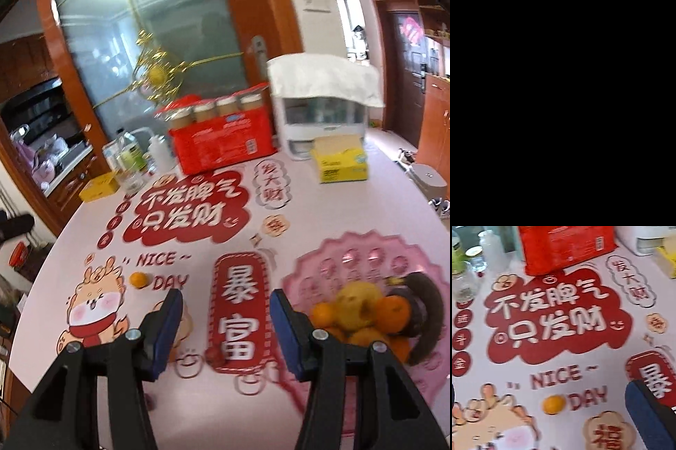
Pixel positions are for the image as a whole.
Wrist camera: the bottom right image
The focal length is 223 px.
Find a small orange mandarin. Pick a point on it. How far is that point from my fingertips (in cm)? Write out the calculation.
Where the fingertips would meet: at (536, 378), depth ≈ 13.1 cm
Small orange mandarin: at (553, 404), depth ≈ 34.2 cm
Ahead = object depth - fingertip depth = 34.2 - 13.1 = 21.1 cm
Right of the fingertips ≈ 2.7 cm
Down from the fingertips ≈ 10.2 cm
Distance = √(ahead² + right² + down²) = √(21.1² + 2.7² + 10.2²) = 23.6 cm
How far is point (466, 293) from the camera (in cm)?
58.4
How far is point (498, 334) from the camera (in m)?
0.489
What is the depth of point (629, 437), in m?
0.303
